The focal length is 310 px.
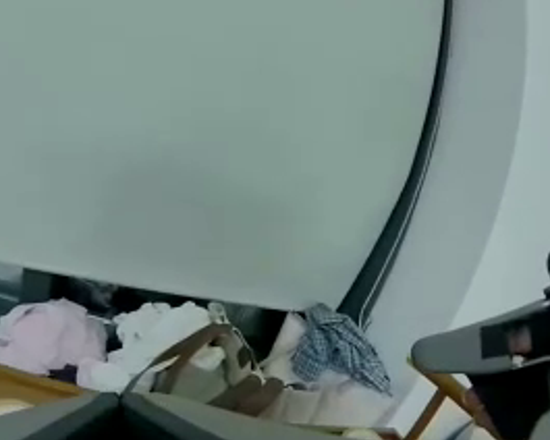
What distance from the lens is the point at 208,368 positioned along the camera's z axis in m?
0.599

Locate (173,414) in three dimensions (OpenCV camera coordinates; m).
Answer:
(-0.026, 0.060, 0.083)

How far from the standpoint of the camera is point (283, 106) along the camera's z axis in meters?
0.720

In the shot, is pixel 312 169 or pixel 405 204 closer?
pixel 312 169

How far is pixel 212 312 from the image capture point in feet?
2.420

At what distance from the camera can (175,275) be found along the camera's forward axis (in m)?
0.719

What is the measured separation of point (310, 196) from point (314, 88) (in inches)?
9.84

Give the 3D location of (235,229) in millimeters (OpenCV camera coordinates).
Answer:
(-90, 22, 755)

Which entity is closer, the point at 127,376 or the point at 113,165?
the point at 127,376

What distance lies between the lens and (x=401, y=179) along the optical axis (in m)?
0.944

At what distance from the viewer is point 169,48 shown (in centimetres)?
57.2

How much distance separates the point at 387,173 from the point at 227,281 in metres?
0.514

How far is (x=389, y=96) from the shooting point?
2.779ft

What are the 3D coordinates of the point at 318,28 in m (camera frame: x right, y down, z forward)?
(0.127, -0.426, 0.712)

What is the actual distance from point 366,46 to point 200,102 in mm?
443

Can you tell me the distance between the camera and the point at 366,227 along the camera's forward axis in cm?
94.0

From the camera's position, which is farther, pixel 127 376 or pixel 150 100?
pixel 150 100

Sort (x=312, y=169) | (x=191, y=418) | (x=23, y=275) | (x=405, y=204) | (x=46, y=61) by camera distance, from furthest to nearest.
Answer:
(x=405, y=204) > (x=312, y=169) > (x=23, y=275) > (x=46, y=61) > (x=191, y=418)

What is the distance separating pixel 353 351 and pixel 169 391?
1.457 feet

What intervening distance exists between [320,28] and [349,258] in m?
0.589

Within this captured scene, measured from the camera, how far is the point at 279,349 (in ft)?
2.894

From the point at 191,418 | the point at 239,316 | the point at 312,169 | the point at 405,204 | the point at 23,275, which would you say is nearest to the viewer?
the point at 191,418

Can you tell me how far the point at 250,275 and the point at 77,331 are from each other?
1.482 feet
